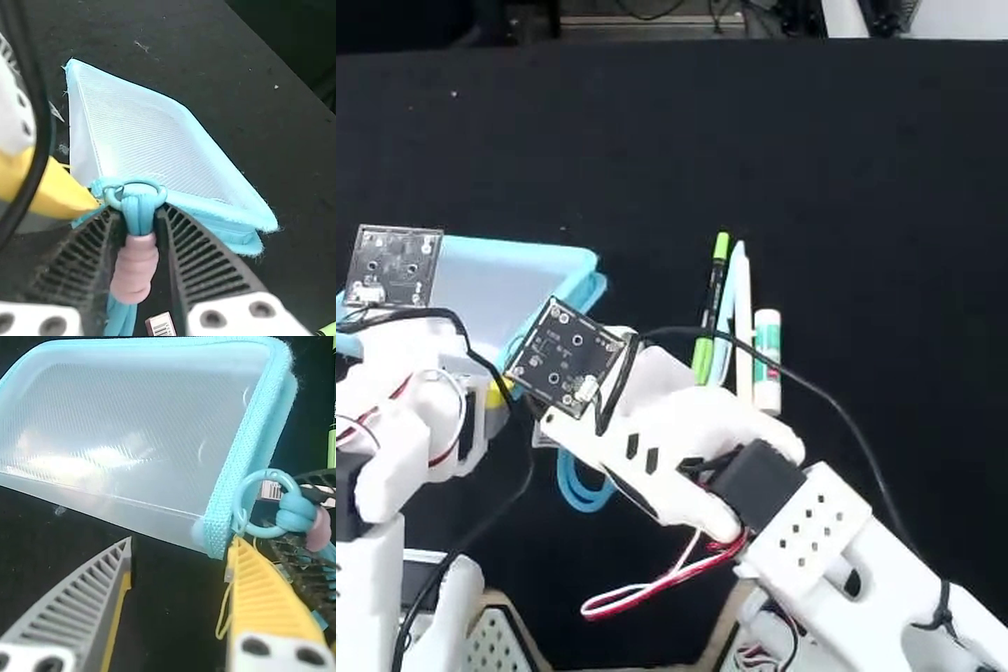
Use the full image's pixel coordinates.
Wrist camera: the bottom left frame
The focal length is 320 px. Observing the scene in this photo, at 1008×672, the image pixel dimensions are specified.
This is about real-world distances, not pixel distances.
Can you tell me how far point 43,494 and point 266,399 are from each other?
0.506ft

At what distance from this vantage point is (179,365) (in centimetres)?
23.4

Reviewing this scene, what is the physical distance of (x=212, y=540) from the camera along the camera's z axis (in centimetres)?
14.0

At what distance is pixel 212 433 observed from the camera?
0.204m

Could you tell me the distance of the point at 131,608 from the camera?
25.5cm

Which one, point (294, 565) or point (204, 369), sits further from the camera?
point (204, 369)

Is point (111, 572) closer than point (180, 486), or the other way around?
point (111, 572)

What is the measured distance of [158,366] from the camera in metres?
0.241

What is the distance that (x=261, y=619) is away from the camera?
0.088m

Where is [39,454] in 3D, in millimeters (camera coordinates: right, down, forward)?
(-96, -37, 239)

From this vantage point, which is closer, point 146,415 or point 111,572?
point 111,572

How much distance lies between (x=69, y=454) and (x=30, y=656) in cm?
18.2

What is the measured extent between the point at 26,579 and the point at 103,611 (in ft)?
0.635

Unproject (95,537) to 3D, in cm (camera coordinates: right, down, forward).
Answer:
(-6.0, 2.7, 26.2)

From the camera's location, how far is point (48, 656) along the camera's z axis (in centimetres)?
7.1

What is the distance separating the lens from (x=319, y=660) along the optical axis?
0.074 metres

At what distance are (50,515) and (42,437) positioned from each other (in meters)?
0.064
